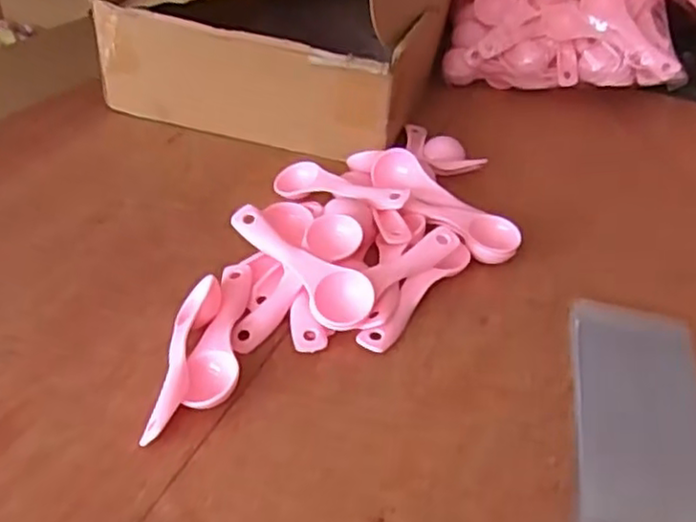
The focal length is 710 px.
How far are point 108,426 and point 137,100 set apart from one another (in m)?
0.343

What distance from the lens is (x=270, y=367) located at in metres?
0.403

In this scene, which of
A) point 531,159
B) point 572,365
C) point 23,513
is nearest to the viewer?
point 23,513

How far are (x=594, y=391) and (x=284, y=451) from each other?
0.582 feet

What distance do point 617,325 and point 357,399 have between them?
176 millimetres

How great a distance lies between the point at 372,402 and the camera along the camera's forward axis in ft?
1.269

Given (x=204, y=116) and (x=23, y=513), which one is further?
(x=204, y=116)

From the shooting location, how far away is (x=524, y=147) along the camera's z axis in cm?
64.2

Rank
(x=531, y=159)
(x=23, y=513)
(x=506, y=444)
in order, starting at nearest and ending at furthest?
(x=23, y=513) < (x=506, y=444) < (x=531, y=159)

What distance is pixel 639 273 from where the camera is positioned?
496 mm

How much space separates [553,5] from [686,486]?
481 millimetres

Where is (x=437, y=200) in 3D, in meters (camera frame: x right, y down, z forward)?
(0.065, -0.044, 0.511)

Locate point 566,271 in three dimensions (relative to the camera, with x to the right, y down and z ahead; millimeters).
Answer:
(153, 7, 494)

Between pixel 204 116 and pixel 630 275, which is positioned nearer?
pixel 630 275

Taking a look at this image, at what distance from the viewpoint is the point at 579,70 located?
678 millimetres

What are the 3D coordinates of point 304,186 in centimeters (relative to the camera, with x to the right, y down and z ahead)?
(-3.3, -5.6, 53.1)

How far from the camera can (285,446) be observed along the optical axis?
0.363m

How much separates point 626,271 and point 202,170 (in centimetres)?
33.1

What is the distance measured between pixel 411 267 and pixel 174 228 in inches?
6.88

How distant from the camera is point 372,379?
40.0 centimetres

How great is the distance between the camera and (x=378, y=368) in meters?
0.407

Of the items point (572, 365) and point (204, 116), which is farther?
point (204, 116)

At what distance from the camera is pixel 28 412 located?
37.2cm
